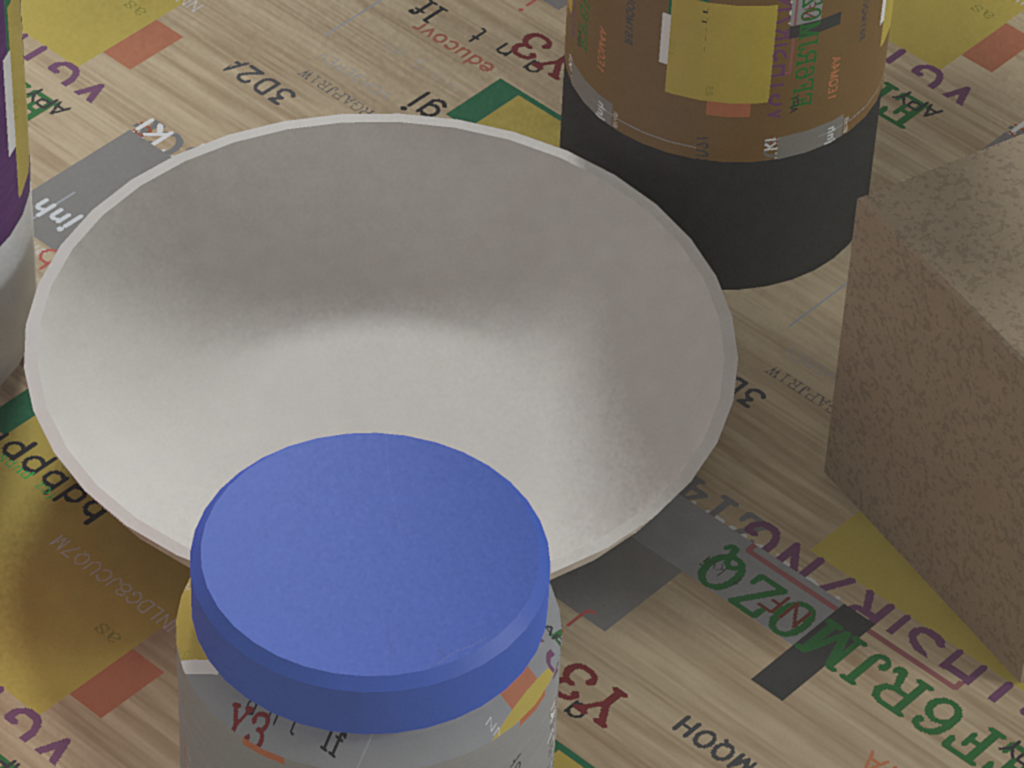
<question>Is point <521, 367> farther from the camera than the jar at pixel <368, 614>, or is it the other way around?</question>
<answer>Point <521, 367></answer>
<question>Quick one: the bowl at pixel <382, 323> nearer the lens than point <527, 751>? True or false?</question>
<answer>False</answer>
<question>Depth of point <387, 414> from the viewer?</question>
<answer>Roughly 94.7 centimeters</answer>
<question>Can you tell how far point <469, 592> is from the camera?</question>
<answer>Roughly 74.1 centimeters</answer>
